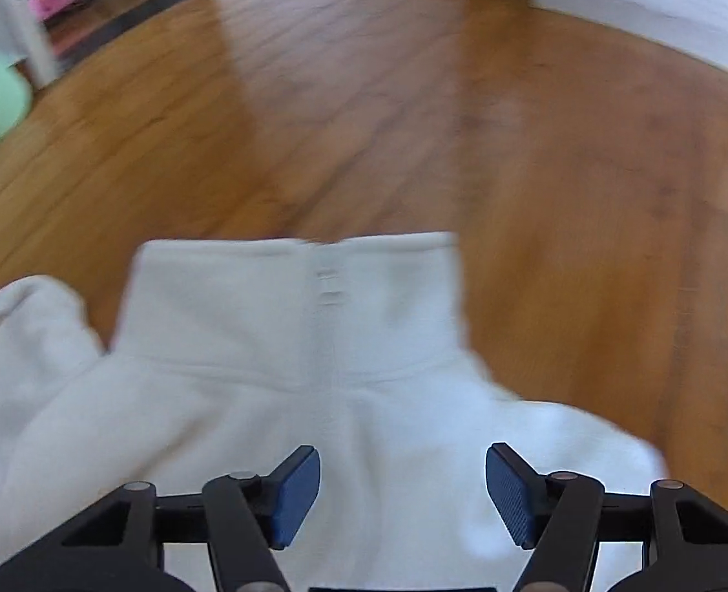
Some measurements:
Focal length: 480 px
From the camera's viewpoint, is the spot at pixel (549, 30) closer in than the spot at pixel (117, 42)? yep
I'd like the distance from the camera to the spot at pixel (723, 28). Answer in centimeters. 52.5
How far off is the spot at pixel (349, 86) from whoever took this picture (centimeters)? 56.1
